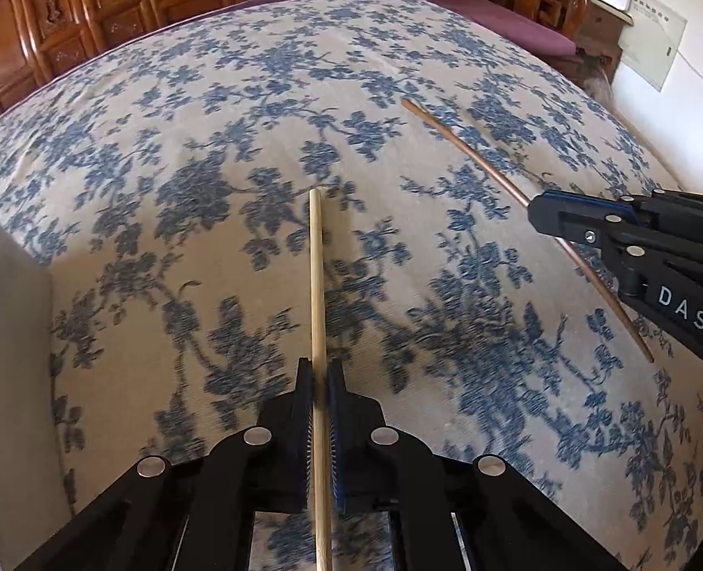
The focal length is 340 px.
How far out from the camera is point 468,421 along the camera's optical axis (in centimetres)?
12.4

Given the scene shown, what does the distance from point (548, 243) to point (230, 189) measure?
0.603 feet

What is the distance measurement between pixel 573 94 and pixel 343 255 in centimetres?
34.9

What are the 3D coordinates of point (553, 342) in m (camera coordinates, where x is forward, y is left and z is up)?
(0.141, -0.096, -0.027)

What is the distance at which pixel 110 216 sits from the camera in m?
0.173

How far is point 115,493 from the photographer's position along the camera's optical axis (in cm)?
5.0

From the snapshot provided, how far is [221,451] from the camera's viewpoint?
71 mm

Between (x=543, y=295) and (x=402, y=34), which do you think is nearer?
(x=543, y=295)

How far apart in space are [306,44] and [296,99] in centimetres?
13.1

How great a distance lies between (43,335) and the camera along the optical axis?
125 mm

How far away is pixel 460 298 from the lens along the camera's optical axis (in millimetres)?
151

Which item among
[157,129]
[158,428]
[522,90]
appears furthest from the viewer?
[522,90]

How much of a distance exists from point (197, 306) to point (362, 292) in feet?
0.246

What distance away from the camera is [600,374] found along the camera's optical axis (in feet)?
0.434

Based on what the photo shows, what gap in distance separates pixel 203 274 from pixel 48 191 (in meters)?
0.190

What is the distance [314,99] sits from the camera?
9.20 inches

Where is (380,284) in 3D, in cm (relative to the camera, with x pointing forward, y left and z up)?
(15.4, -1.3, 0.0)

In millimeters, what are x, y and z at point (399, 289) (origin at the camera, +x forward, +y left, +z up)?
(153, -21, -2)

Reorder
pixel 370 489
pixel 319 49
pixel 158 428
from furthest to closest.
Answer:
pixel 319 49 → pixel 158 428 → pixel 370 489

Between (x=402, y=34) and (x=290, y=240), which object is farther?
(x=402, y=34)

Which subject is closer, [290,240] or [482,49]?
[290,240]

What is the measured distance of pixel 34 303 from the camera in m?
0.123

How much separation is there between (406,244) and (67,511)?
20.8 centimetres
